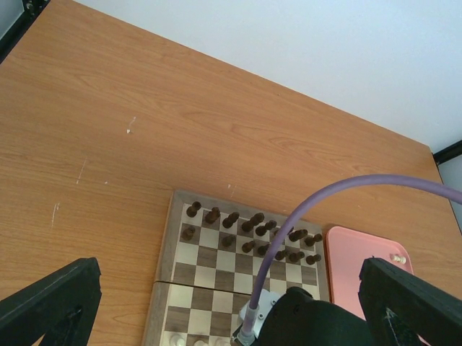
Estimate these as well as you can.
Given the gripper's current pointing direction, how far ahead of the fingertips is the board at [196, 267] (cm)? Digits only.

24.3

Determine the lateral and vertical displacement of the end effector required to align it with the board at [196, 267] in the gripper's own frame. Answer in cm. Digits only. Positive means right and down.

[-4.8, 22.3]

